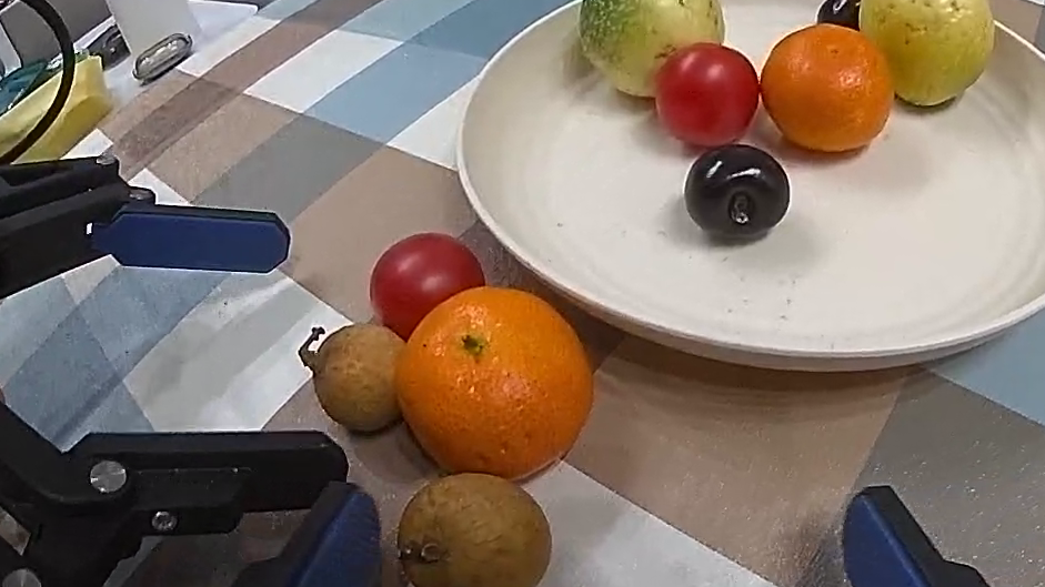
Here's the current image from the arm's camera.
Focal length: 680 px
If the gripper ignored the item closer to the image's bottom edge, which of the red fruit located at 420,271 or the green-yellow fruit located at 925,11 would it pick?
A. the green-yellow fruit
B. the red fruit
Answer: A. the green-yellow fruit
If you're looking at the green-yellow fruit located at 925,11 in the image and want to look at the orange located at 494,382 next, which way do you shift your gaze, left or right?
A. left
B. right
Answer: A. left
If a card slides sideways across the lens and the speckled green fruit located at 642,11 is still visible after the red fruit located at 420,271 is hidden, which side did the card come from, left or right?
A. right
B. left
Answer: B. left
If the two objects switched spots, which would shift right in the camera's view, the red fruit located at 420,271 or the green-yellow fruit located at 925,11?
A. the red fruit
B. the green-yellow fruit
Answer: A. the red fruit
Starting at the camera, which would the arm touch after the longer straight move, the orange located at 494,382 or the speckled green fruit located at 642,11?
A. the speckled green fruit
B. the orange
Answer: A. the speckled green fruit
